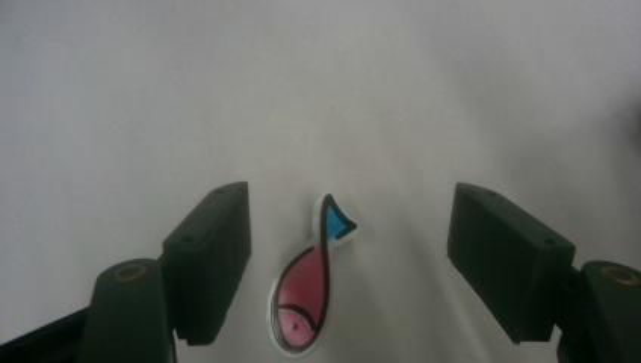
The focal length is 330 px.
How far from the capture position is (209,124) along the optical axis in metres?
0.135

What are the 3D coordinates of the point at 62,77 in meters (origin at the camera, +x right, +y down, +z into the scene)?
(-0.109, -0.044, 0.138)

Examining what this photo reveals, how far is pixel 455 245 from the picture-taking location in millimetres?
91

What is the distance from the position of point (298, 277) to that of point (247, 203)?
36 mm

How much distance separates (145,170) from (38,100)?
2.23 inches

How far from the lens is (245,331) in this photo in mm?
117

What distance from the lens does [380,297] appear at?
0.121m

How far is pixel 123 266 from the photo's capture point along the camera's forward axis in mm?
66

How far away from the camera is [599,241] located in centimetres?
12.6

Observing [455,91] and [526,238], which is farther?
[455,91]

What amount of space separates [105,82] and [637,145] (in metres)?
0.224

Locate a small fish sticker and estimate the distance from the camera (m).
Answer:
[307,291], 0.114 m

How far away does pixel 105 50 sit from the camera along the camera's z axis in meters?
0.141

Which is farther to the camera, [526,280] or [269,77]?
[269,77]

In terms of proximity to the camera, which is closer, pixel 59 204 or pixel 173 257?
pixel 173 257

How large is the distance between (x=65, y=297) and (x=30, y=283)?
1.4cm

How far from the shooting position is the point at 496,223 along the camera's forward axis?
7.4 centimetres

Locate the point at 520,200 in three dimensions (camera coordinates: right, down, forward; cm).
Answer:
(8.0, 0.8, 12.9)
